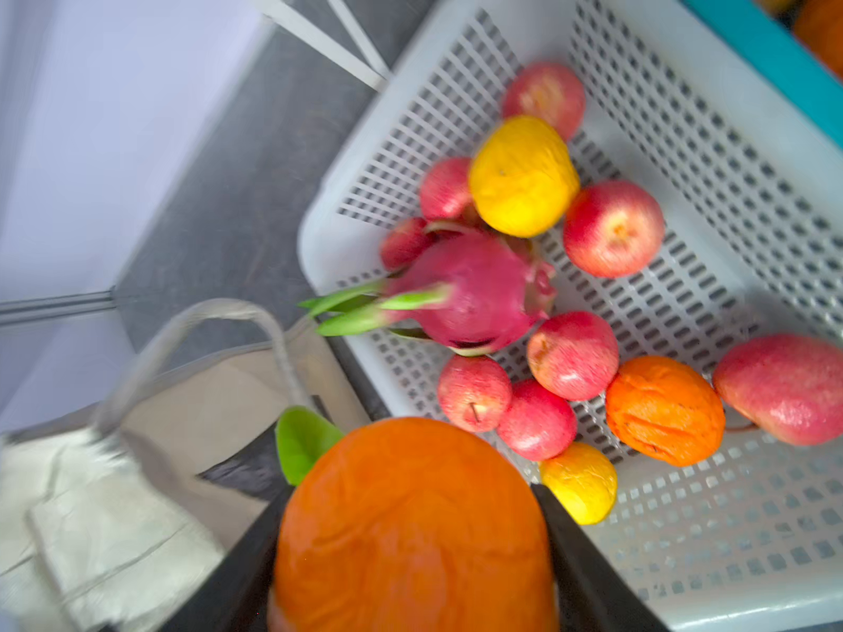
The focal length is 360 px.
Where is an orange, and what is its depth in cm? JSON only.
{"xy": [410, 525], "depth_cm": 6.5}
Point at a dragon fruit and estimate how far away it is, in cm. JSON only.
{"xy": [470, 294], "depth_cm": 24.0}
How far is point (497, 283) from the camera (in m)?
0.24
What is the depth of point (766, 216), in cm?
18.8
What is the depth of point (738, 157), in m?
0.17
